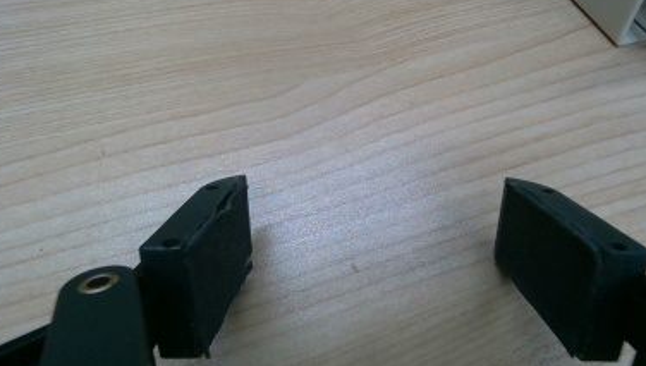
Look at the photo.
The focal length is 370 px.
- What's the distance to the spot at column 597, row 225 from the camera position?
- The camera is 62 millimeters from the spot at column 597, row 225.
- Estimate the real-world distance between the spot at column 353, row 361 and the spot at column 182, row 54.
- I'd say 125 millimeters.
- I need to know which of the spot at column 521, row 172 and the spot at column 353, row 361 is farther from the camera.
- The farther one is the spot at column 521, row 172.
- What's the 3D distance the spot at column 21, row 11 to the spot at column 597, row 225?
- About 213 millimeters, straight-line.
- Need the closer of the spot at column 581, row 191 and the spot at column 182, row 54 to the camera.
- Pretty sure it's the spot at column 581, row 191.
- Quick one: the spot at column 21, row 11 or the spot at column 414, row 83, which is farther out from the camera?
- I think the spot at column 21, row 11.
